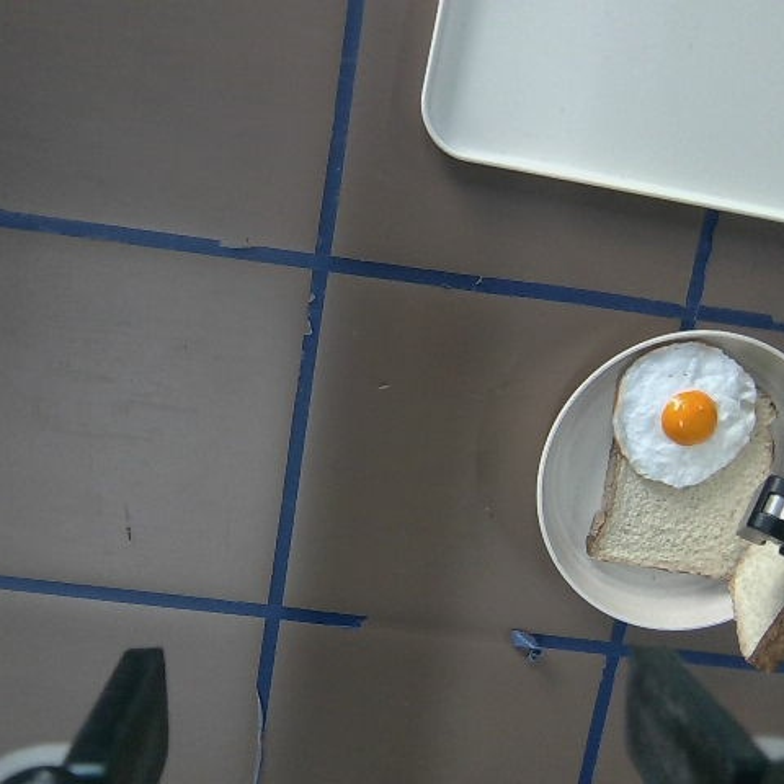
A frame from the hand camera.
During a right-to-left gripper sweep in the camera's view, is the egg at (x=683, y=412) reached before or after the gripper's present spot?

before

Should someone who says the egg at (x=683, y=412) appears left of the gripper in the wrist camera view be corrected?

yes

